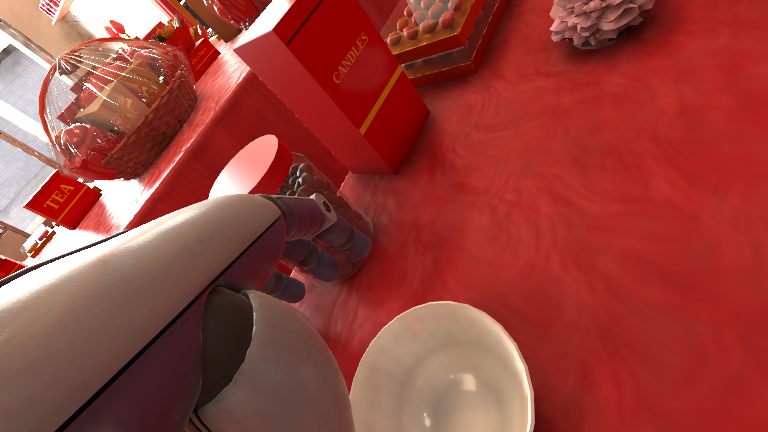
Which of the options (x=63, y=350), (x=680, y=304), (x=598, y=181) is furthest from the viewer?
(x=598, y=181)

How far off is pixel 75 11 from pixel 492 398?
6.676 metres

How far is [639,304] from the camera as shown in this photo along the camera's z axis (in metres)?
0.232

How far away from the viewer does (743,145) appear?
0.819 feet

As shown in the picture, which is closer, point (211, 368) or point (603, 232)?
point (211, 368)

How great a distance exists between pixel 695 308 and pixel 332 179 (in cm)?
138.0

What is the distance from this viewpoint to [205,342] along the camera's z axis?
7.1 centimetres

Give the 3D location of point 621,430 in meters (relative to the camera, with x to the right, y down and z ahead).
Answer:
(0.129, 0.116, 0.204)

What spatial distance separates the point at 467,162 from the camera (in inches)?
15.29

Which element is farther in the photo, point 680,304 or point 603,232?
point 603,232

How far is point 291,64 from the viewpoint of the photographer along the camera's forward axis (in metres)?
0.346

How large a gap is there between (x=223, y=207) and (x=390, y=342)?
185 mm

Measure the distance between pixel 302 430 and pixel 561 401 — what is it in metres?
0.204

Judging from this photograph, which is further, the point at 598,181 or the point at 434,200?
the point at 434,200

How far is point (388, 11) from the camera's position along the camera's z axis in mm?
1691

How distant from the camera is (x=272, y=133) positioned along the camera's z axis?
1326mm

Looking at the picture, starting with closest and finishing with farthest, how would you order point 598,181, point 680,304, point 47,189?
point 680,304 < point 598,181 < point 47,189

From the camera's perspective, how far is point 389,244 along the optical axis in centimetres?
38.5

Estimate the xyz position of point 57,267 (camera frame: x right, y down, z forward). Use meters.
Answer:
(-0.056, 0.009, 0.064)

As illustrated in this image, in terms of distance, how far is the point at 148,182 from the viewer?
116.6 centimetres

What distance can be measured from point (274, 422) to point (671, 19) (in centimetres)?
44.8

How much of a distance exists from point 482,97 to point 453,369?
0.305 m

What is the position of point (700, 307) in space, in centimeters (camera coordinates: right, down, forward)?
(18.0, 5.2, 21.5)
